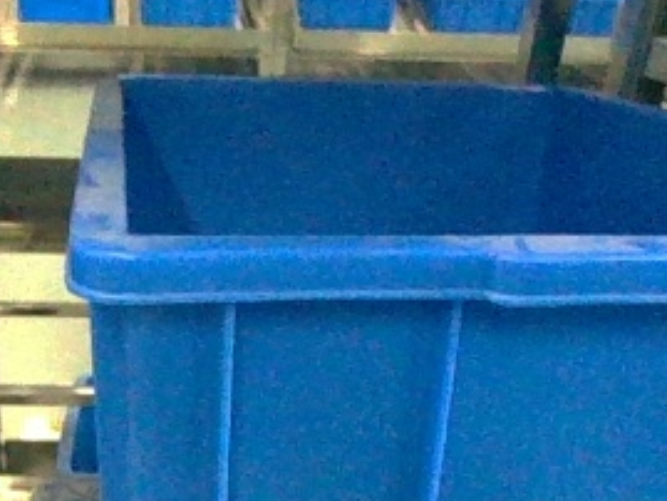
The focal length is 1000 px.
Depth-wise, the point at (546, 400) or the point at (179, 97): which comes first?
the point at (546, 400)
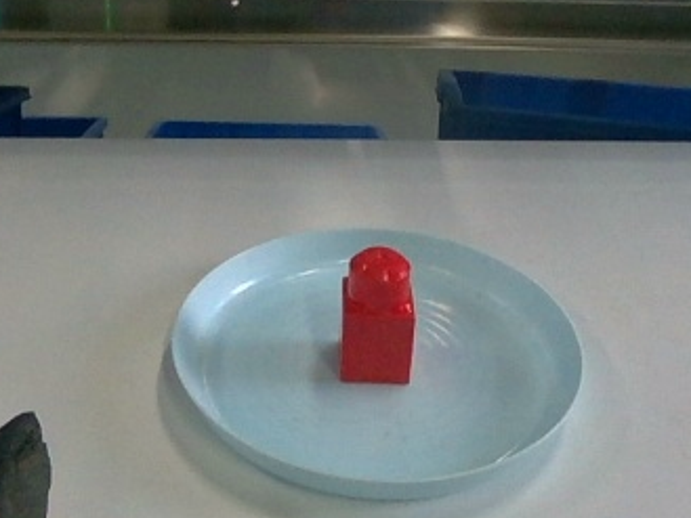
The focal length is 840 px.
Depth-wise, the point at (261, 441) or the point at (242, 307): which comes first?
the point at (261, 441)
